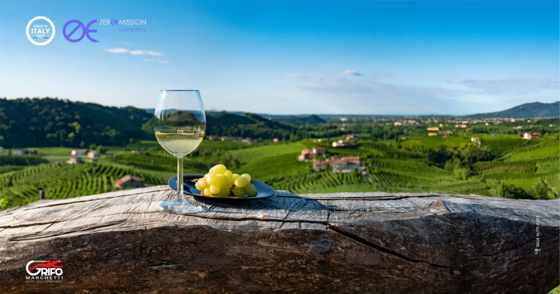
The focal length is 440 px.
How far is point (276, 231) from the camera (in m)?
0.73
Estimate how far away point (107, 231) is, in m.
0.73
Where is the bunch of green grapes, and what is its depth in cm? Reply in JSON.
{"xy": [225, 183], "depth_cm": 77.4}
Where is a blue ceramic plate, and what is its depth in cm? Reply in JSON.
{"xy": [195, 191], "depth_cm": 79.4}
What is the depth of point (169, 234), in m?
0.73
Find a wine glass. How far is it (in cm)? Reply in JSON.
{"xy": [179, 135], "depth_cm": 74.1}
